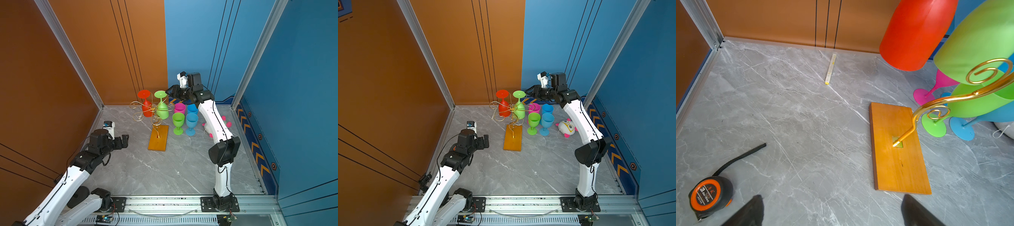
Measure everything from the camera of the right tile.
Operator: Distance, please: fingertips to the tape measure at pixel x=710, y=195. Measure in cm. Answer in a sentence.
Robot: From the end effector fingertips to the tape measure at pixel x=710, y=195 it is 25.6cm.
